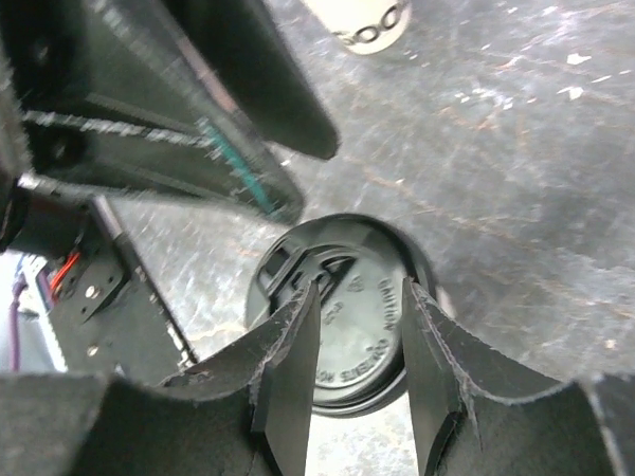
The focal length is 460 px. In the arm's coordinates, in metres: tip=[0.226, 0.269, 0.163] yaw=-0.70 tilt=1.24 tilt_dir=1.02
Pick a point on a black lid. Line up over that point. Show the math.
Black lid: at (343, 250)
Spot straight below the gripper: (464, 339)
Error right in the picture: about -0.024 m
Error up in the picture: about 0.027 m
Picture right, in the arm's axes = (cos(yaw), sin(yaw)) = (cos(-0.70), sin(-0.70)) = (0.765, -0.644)
Picture up, in the arm's axes = (-sin(yaw), cos(yaw)) = (0.644, 0.765)
Move = error right * picture right + error up * picture up = -0.024 * (0.765, -0.644) + 0.027 * (0.644, 0.765) = (-0.001, 0.036) m
New position = tip + move = (0.226, 0.269) + (-0.001, 0.036) = (0.225, 0.305) m
Length of the move = sqrt((-0.001)^2 + 0.036^2) = 0.036 m
Lined up before moving (within 0.02 m)? 0.036 >= 0.02, so no
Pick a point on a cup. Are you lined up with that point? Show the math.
Cup: at (362, 12)
Spot straight below the gripper: (464, 339)
Error right in the picture: about -0.045 m
Error up in the picture: about 0.227 m
Picture right, in the arm's axes = (cos(yaw), sin(yaw)) = (cos(-0.70), sin(-0.70)) = (0.765, -0.644)
Picture up, in the arm's axes = (-sin(yaw), cos(yaw)) = (0.644, 0.765)
Move = error right * picture right + error up * picture up = -0.045 * (0.765, -0.644) + 0.227 * (0.644, 0.765) = (0.112, 0.203) m
New position = tip + move = (0.226, 0.269) + (0.112, 0.203) = (0.338, 0.472) m
Length of the move = sqrt(0.112^2 + 0.203^2) = 0.232 m
Lined up (within 0.02 m)? 0.232 >= 0.02, so no
